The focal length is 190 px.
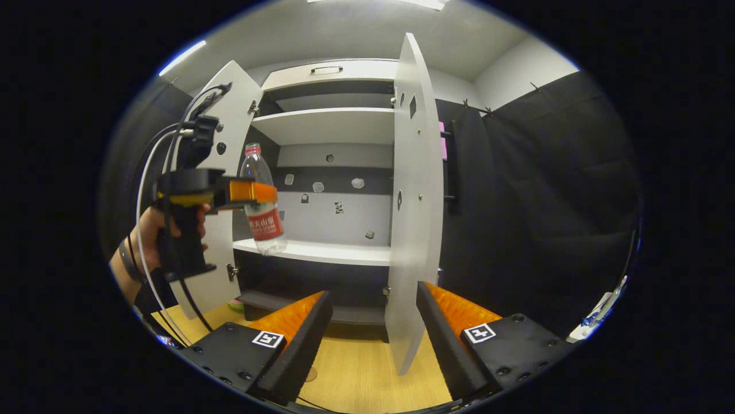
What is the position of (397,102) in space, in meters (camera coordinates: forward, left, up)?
(0.395, -0.074, 0.321)

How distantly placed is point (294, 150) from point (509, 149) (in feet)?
3.870

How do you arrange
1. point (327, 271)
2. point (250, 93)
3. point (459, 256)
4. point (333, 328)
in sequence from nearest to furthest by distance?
point (250, 93) < point (333, 328) < point (327, 271) < point (459, 256)

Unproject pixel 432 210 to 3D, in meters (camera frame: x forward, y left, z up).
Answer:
(0.178, -0.065, 0.002)

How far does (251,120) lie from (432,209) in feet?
2.059

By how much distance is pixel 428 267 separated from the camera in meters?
0.178

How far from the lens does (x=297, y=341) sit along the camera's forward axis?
0.223ft

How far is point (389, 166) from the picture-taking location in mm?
754

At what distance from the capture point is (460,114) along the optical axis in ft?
3.037

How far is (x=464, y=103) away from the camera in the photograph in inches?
36.95

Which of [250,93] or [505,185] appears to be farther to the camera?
[505,185]

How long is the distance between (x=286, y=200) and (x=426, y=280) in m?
0.726

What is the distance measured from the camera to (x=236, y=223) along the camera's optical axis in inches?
18.83

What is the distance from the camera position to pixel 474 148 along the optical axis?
89.4 cm

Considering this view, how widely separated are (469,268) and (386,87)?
41.53 inches

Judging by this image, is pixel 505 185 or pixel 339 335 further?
pixel 505 185

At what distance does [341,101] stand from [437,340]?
76.3 centimetres

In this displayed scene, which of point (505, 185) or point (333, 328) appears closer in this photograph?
point (333, 328)

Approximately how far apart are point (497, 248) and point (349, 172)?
947mm

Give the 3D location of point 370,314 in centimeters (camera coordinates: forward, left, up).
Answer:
(51.3, -0.7, -37.8)

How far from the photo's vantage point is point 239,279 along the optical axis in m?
0.464

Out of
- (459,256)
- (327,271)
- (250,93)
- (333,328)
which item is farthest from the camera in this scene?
(459,256)

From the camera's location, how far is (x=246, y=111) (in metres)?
0.406
